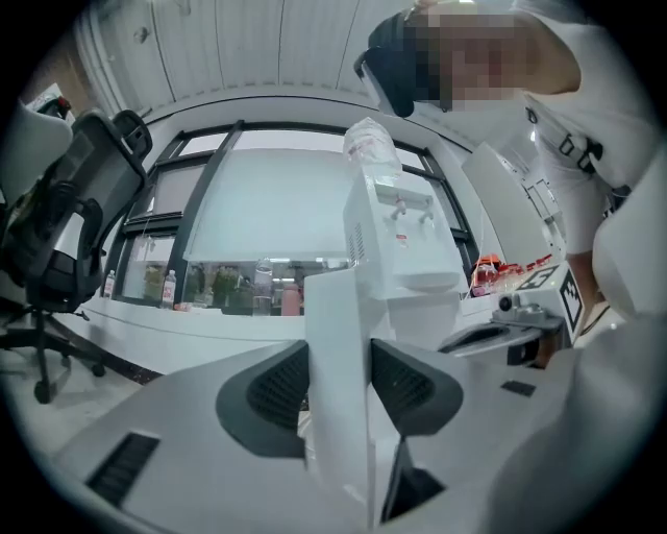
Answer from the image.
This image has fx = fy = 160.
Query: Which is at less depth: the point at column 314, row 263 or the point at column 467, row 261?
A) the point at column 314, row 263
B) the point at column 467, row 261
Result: A
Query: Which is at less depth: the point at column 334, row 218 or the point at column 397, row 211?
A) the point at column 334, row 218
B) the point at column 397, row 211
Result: B
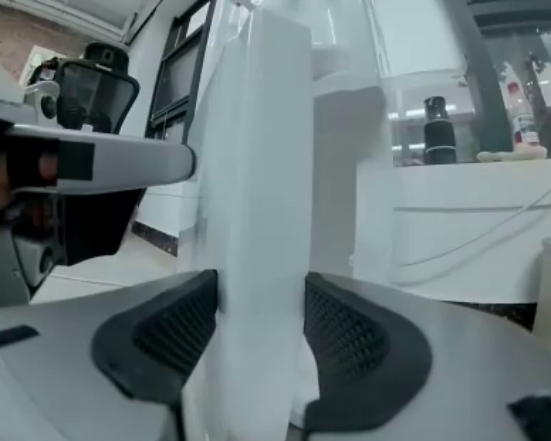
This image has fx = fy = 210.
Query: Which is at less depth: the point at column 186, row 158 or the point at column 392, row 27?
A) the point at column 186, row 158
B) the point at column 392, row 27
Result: A
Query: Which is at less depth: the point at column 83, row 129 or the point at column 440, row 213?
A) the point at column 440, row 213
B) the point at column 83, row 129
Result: A
